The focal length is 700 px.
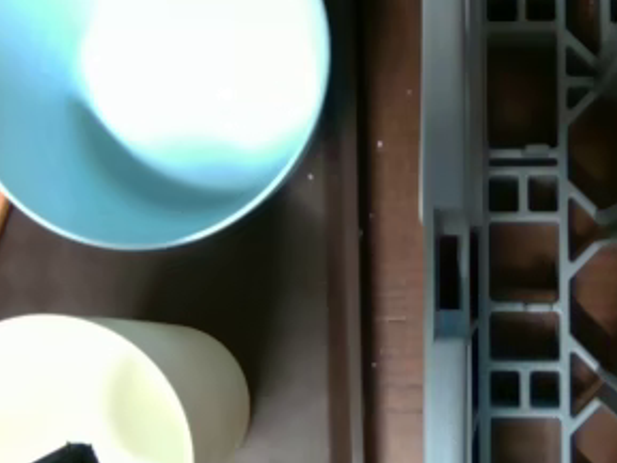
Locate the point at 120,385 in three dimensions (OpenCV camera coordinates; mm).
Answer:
(-66, 56, 264)

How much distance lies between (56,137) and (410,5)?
0.134m

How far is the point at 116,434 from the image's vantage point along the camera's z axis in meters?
0.265

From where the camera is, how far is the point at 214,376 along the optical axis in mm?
228

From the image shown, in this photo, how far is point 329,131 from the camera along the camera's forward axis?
0.846ft

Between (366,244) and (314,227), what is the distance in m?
0.020

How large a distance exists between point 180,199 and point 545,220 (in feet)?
0.428

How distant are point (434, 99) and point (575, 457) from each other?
0.149 metres

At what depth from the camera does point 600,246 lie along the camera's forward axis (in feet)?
0.715

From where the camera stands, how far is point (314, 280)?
0.256 m

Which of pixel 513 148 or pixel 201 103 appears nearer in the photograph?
pixel 513 148

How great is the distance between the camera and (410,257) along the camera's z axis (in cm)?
24.9

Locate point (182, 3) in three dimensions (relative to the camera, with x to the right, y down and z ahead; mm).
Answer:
(-44, -83, 266)

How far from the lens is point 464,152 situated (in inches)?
5.97

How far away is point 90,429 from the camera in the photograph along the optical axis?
0.261 meters

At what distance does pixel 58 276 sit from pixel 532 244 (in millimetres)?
176

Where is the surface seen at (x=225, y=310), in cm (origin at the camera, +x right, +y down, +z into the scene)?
(-2.9, 2.9, 26.3)

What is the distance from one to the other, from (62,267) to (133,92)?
7.1 centimetres

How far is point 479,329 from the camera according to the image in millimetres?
227

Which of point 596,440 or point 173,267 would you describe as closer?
point 596,440

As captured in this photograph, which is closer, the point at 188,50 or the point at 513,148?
the point at 513,148
